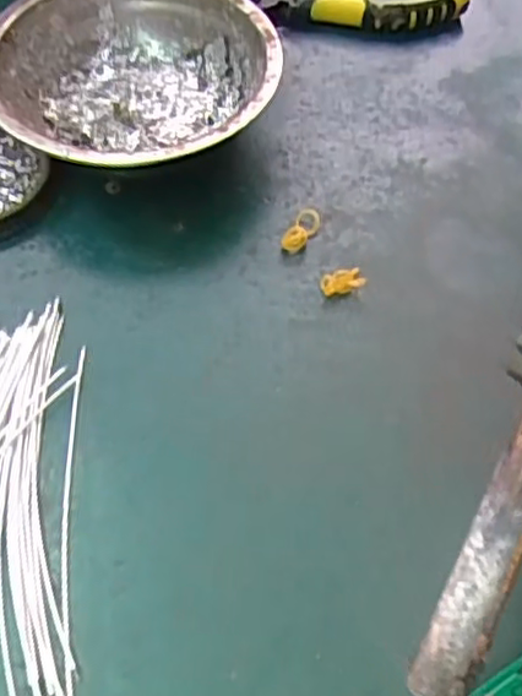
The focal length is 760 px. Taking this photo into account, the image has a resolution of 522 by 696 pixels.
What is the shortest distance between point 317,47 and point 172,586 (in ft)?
0.907

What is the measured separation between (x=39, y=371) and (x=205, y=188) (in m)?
0.112

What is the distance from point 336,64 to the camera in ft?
1.266

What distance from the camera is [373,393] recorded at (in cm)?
29.6

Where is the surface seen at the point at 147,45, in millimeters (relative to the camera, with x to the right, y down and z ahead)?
(-55, -149, 378)

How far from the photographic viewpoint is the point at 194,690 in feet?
0.798

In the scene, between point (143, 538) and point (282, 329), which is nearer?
point (143, 538)

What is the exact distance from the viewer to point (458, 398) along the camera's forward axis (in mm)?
290

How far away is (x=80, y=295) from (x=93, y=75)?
121mm

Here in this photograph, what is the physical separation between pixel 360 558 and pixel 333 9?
282mm

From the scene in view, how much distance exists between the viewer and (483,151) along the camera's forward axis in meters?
0.356

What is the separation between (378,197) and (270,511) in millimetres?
154

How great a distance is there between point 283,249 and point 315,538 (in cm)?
12.7

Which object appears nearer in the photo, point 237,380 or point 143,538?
point 143,538

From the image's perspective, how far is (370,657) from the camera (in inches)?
9.63

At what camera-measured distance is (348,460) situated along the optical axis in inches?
11.14

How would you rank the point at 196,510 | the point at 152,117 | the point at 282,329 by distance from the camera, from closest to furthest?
the point at 196,510, the point at 282,329, the point at 152,117

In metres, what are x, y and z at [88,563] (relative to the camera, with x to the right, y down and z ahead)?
(-0.057, 0.072, 0.265)

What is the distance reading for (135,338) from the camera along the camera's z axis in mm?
313

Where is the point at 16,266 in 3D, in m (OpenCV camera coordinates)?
(-0.101, -0.034, 0.328)

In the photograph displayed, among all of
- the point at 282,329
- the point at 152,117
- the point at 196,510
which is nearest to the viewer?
the point at 196,510

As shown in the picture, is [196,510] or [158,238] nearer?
[196,510]

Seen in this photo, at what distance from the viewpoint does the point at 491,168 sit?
35.1 centimetres
